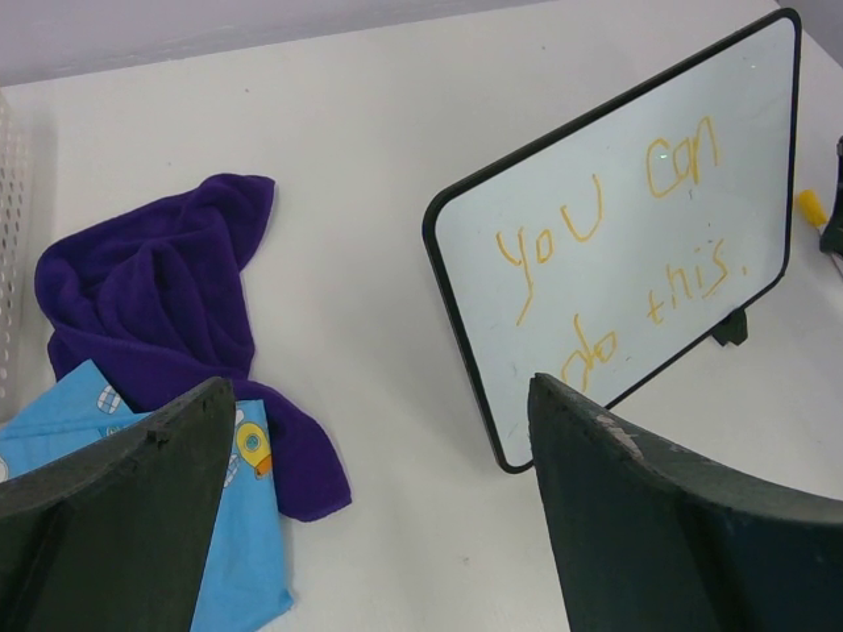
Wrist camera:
The forward distance from the fingertips along the gripper's pointing direction to the whiteboard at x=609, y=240 is 18 cm.
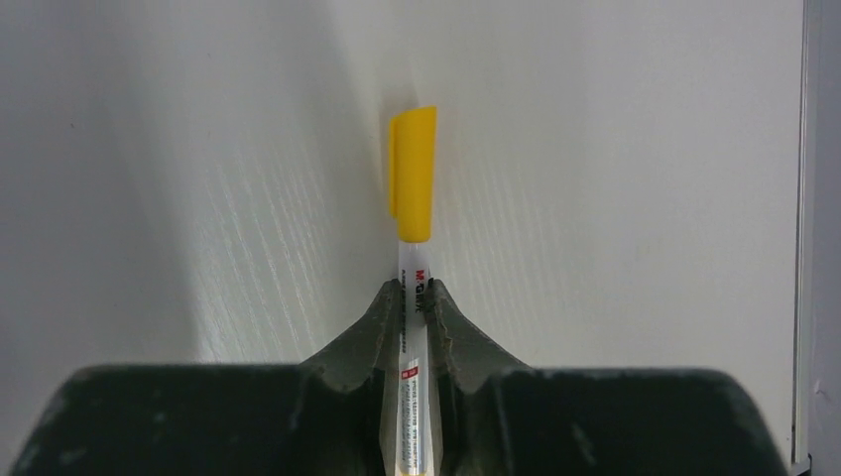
The forward distance from the fingertips along the gripper's pointing direction to the yellow cap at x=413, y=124 is 3 cm.
